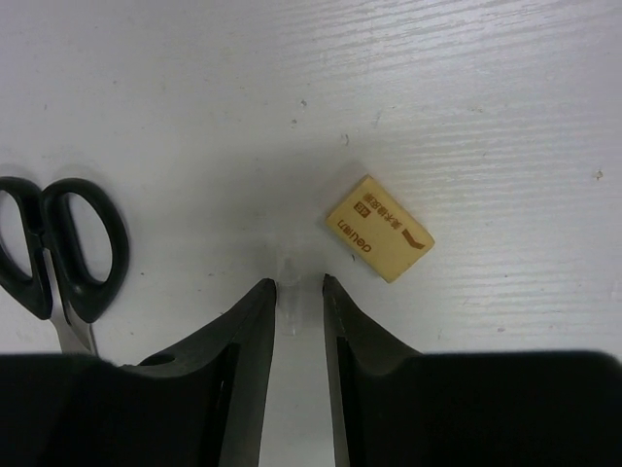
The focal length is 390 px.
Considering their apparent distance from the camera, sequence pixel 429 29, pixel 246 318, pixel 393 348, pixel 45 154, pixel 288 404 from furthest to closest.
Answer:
pixel 288 404, pixel 45 154, pixel 429 29, pixel 246 318, pixel 393 348

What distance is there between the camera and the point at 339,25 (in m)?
0.123

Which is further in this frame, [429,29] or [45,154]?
[45,154]

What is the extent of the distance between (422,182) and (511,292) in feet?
0.179

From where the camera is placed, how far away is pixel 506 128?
0.414 ft

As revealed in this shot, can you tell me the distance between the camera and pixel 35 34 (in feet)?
0.443

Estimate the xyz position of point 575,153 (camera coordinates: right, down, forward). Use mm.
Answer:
(87, -27, 126)

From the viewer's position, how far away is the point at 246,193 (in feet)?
0.471

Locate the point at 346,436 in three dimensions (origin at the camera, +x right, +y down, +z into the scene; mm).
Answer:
(6, 34, 64)

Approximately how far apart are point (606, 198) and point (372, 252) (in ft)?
0.268

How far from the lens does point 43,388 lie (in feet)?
0.106

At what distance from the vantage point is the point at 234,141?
13.8cm

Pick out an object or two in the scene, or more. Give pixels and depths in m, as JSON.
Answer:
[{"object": "scissors", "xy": [59, 248], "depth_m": 0.152}, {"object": "tan block", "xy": [379, 228], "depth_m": 0.129}]

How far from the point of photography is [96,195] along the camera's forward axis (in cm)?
14.5

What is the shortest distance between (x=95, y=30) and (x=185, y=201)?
0.066 metres

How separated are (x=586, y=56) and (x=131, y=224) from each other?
169mm

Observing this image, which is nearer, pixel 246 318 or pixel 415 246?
pixel 246 318

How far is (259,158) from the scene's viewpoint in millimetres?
139
